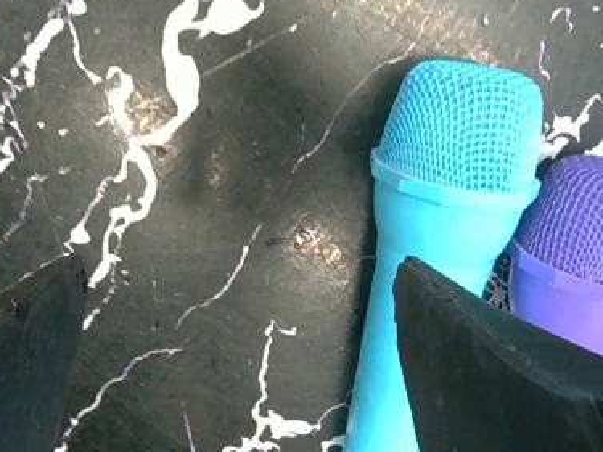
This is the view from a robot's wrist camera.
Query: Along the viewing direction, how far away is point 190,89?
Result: ~21.4 centimetres.
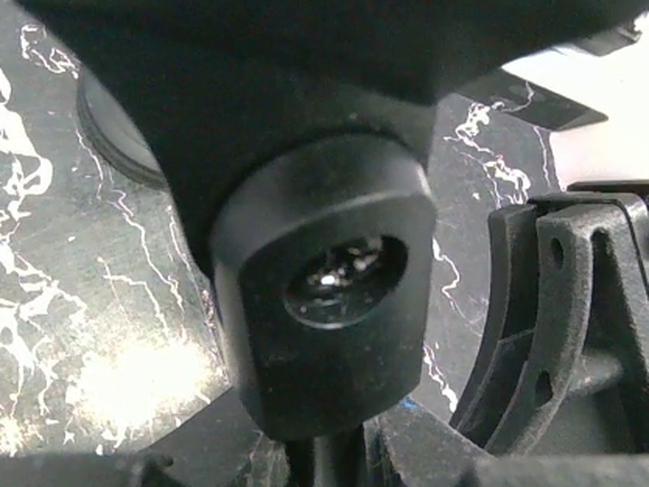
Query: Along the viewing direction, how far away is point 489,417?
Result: ~17.4 centimetres.
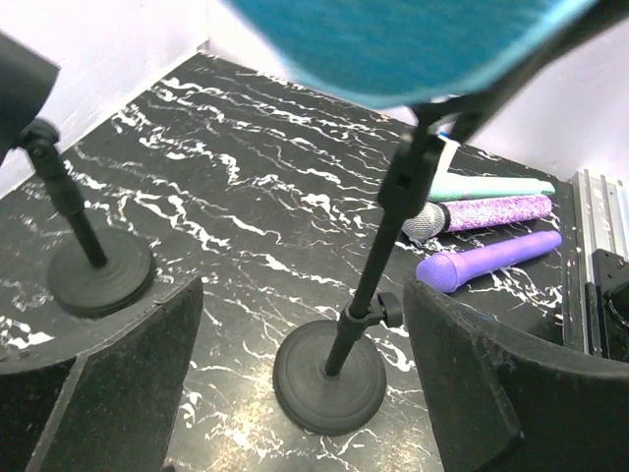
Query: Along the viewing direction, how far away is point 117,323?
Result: ~9.5 centimetres.
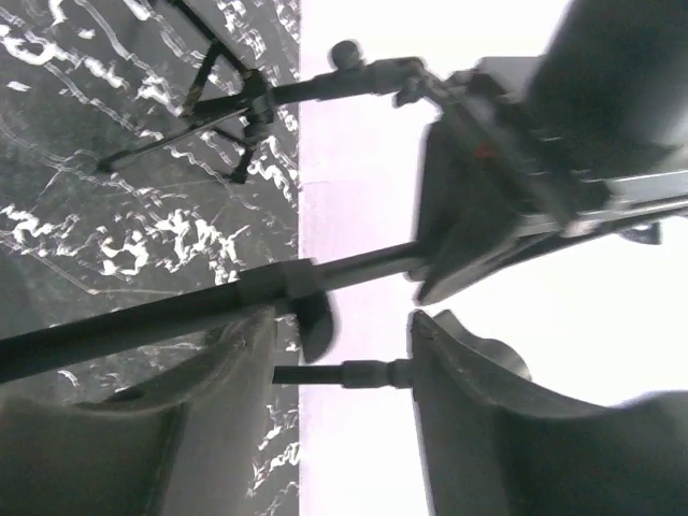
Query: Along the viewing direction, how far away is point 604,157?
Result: ~12.9 centimetres.
